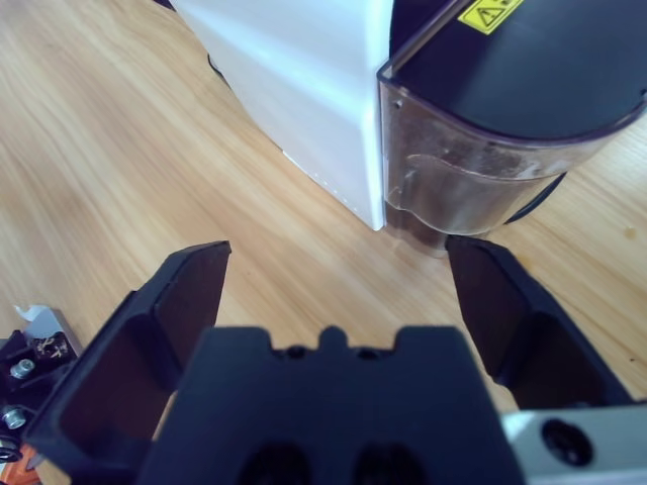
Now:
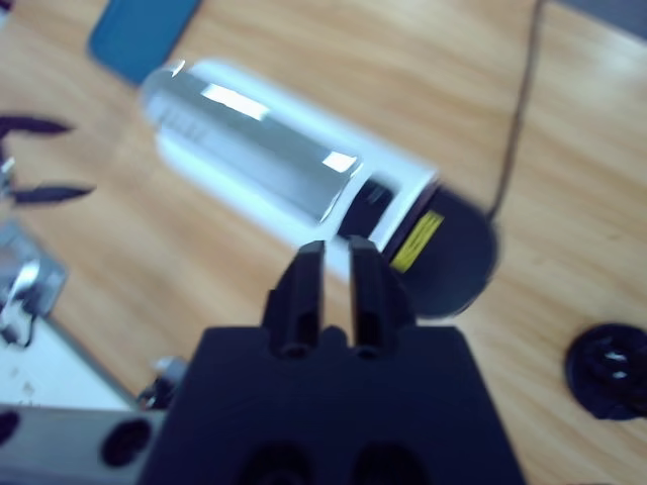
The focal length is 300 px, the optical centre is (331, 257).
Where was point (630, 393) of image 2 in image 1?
out of view
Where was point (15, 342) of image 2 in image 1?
out of view
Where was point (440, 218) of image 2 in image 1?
out of view
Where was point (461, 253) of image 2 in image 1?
[613, 13]
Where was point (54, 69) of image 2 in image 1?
out of view
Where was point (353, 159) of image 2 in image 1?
out of view
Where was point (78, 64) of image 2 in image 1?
out of view
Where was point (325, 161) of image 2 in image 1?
out of view
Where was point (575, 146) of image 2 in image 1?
out of view
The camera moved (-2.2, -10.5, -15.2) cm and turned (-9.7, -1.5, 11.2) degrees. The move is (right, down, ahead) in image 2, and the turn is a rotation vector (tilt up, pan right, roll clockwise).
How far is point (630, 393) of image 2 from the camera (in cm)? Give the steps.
Same point in image 1: out of view, so can't triangulate
Estimated depth ≈ 32.4 cm
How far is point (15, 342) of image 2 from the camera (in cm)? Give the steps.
Same point in image 1: out of view, so can't triangulate
Estimated depth ≈ 55.0 cm
